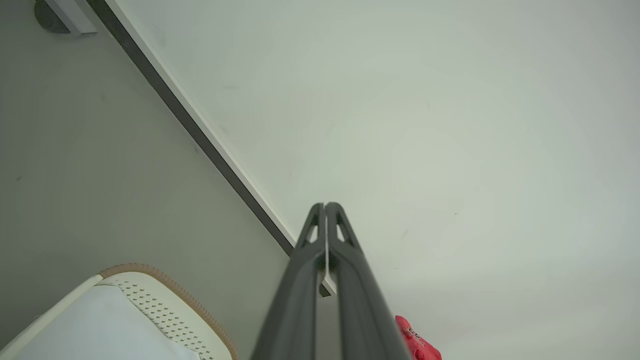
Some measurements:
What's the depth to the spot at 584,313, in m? Approximately 0.911 m.
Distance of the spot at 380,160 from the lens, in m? Close to 0.668 m.
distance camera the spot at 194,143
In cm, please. Approximately 69.0 cm.
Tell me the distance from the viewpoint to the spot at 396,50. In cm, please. The depth is 52.2 cm.
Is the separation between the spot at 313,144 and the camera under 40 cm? No
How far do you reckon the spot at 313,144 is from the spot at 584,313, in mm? It comes to 1270 mm.
